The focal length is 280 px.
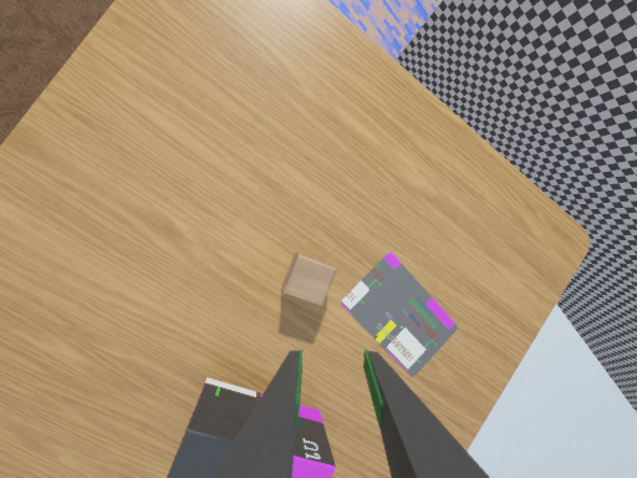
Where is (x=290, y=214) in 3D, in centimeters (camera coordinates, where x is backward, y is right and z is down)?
(-19.7, -2.0, -1.7)

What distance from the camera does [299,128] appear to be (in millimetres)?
195

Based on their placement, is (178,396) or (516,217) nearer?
(178,396)

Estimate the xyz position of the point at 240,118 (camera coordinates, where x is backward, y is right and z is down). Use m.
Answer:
(-0.188, -0.052, -0.080)

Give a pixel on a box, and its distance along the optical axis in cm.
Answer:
[224, 423], 15.7 cm

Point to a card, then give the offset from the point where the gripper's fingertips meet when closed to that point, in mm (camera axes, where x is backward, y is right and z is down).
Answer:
(399,314), offset (-82, 55, 1)

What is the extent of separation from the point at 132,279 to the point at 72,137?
0.09 meters

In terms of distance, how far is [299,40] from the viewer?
0.19 meters

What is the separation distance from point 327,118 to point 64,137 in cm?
16.4

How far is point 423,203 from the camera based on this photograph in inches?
8.46

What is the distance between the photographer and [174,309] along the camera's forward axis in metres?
0.19

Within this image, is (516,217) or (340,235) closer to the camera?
(340,235)

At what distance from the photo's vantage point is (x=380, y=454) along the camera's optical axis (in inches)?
8.61

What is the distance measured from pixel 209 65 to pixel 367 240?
0.520ft

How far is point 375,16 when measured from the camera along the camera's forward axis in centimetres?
104.7

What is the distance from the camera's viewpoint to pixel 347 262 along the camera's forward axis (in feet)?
0.68

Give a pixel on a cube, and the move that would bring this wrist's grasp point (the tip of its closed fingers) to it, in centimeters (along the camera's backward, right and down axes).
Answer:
[307, 279], offset (-4.2, -1.4, -3.1)

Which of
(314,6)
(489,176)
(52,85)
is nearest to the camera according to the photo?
(52,85)

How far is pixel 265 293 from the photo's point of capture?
0.20 metres

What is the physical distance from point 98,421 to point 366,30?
127.9 centimetres
